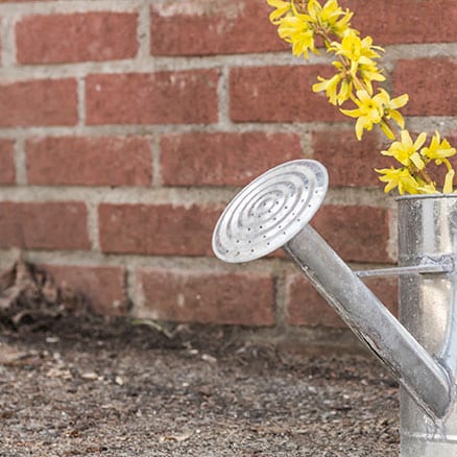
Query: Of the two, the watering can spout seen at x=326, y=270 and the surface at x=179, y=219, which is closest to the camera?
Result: watering can spout seen at x=326, y=270
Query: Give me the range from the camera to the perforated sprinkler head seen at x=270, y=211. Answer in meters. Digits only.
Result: 1.46
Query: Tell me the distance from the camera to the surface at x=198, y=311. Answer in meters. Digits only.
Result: 2.13
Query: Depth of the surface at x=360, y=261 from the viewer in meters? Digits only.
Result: 2.02
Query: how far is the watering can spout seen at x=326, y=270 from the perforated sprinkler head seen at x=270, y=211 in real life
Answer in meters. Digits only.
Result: 0.07
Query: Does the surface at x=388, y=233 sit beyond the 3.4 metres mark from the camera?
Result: No.
